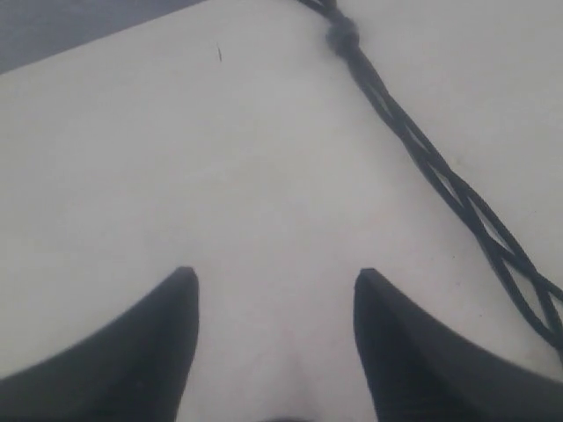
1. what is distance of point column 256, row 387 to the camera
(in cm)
30.3 cm
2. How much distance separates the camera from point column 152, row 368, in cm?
8.1 cm
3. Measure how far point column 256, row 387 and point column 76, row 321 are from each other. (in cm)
14.5 cm
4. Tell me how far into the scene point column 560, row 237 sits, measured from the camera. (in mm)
332 mm
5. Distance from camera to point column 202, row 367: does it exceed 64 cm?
no
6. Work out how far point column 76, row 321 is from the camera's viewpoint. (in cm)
33.1 cm
